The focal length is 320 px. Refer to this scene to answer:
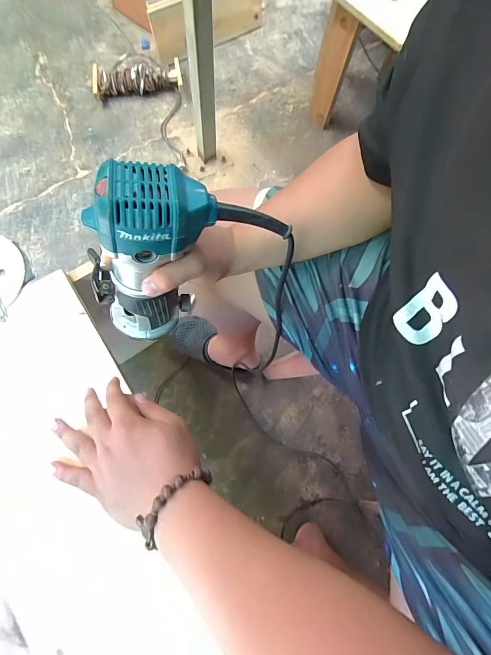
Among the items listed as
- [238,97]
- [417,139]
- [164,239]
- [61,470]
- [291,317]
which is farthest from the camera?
[238,97]

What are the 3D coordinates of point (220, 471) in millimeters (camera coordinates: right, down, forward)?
(-70, 380, 888)

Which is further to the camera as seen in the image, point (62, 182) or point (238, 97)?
point (238, 97)

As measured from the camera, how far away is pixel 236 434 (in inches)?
35.94

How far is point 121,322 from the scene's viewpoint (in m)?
0.388

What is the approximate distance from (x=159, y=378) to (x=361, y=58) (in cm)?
155.9

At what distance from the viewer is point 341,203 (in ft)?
1.095

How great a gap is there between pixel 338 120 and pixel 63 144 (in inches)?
42.61

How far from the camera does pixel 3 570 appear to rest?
1.109ft

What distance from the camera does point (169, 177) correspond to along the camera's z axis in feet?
0.816

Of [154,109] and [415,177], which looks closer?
[415,177]

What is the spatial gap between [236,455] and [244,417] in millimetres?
100

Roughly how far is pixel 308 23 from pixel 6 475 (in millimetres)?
1939

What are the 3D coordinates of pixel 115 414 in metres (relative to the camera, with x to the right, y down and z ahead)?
(-0.135, 0.087, 0.331)

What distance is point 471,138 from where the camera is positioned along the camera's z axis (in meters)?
0.169

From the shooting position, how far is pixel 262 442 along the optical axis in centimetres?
91.4

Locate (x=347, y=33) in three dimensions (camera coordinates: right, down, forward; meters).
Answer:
(0.306, -0.896, 0.905)

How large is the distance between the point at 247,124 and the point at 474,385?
1281 mm

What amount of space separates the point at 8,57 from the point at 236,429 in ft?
5.485

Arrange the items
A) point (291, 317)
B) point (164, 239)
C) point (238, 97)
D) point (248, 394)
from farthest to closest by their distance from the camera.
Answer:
point (238, 97) → point (248, 394) → point (291, 317) → point (164, 239)

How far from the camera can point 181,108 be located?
3.825 ft

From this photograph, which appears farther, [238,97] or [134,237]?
[238,97]

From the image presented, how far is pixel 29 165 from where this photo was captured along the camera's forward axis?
1080mm
